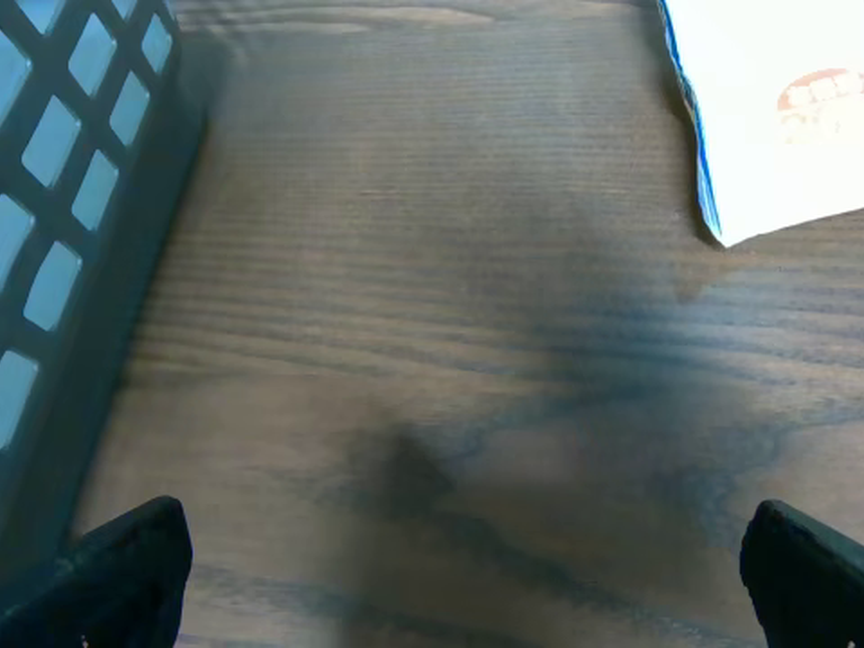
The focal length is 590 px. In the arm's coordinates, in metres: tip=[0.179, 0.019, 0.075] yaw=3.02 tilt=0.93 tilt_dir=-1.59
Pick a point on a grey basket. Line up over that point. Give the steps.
Grey basket: at (44, 119)
Where the gripper would land: (496, 571)
Offset right in the picture: about -0.118 m
Offset up in the picture: about 0.109 m
Picture right, in the arm's axes = (cos(yaw), sin(yaw)) = (cos(3.02), sin(3.02)) = (-0.993, 0.121)
Picture up, in the arm's axes = (-sin(yaw), cos(yaw)) = (-0.121, -0.993)
Move = offset right * picture right + offset up * picture up = -0.118 * (-0.993, 0.121) + 0.109 * (-0.121, -0.993) = (0.104, -0.123) m
Goal = tip + move = (0.179, 0.019) + (0.104, -0.123) = (0.283, -0.104) m
Length of the move = sqrt(0.104^2 + (-0.123)^2) = 0.161 m
Lined up to begin with (within 0.02 m)? 0.161 >= 0.02, so no
